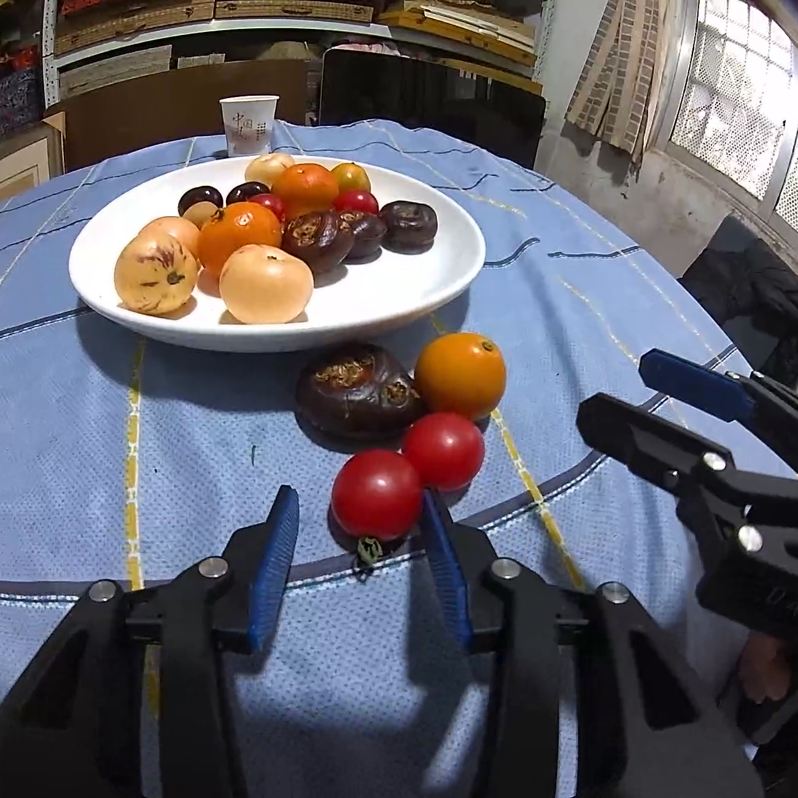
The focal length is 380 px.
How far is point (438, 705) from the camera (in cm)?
8.8
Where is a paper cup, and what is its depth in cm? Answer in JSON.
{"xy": [248, 117], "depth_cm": 33.3}
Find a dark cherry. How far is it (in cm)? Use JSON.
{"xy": [204, 192], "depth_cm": 21.6}
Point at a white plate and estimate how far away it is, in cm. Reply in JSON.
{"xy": [388, 292], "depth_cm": 20.0}
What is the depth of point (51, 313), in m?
0.177
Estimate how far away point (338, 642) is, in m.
0.100
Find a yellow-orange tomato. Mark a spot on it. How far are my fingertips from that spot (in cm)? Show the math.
Where the fingertips would meet: at (357, 503), depth ~ 13.1 cm
Yellow-orange tomato: at (460, 372), depth ~ 13.7 cm
Ahead = object depth - fingertip depth = 13.7 - 13.1 = 0.6 cm
Right of the fingertips ~ 3.9 cm
Down from the fingertips ~ -4.7 cm
Distance = sqrt(ahead**2 + right**2 + down**2) = sqrt(0.6**2 + 3.9**2 + (-4.7)**2) = 6.1 cm
